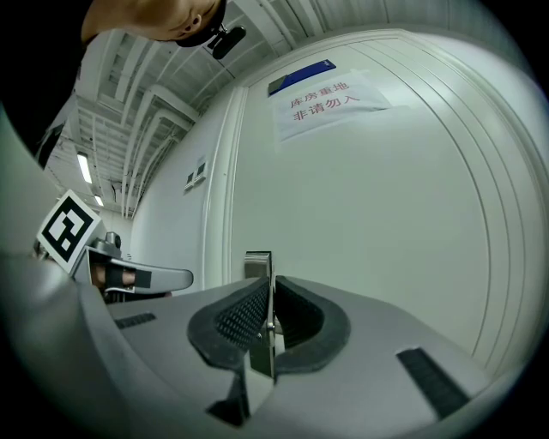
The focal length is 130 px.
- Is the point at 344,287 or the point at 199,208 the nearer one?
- The point at 344,287.
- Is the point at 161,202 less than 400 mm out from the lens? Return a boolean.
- False
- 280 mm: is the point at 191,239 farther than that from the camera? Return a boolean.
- True
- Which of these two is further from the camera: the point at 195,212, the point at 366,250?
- The point at 195,212.
